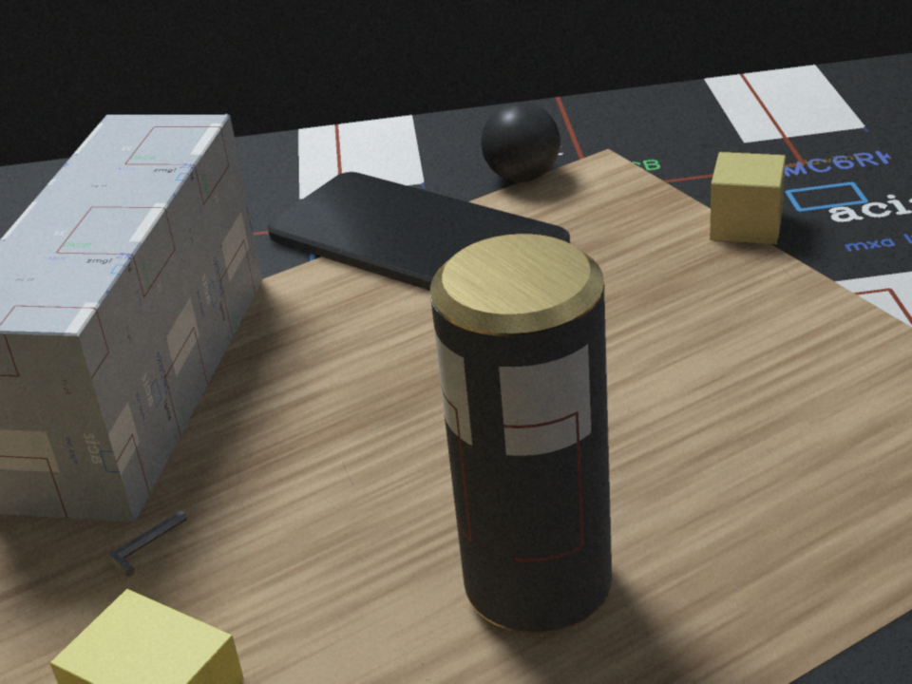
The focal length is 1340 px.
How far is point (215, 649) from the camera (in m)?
0.442
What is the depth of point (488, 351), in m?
0.393
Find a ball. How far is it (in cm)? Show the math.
Pixel: (521, 142)
Edge pixels: (492, 170), (548, 113)
Apparent size = √((548 − 492)² + (170 − 113)²) = 80 px
Physical size ≈ 4.2 cm
Distance = focal length × physical size / apparent size = 1340 × 4.2 / 80 = 70.3 cm
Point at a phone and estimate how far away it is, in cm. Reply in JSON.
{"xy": [393, 226], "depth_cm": 68.7}
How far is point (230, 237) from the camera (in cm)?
62.3
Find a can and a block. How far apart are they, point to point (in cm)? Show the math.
Can: at (527, 427), depth ≈ 40.7 cm
Block: at (747, 198), depth ≈ 64.5 cm
Gap across the image ≈ 15.2 cm
Depth gap = 64.5 − 40.7 = 23.8 cm
Distance = √(gap across the image² + depth gap²) = √(15.2² + 23.8²) = 28.2 cm
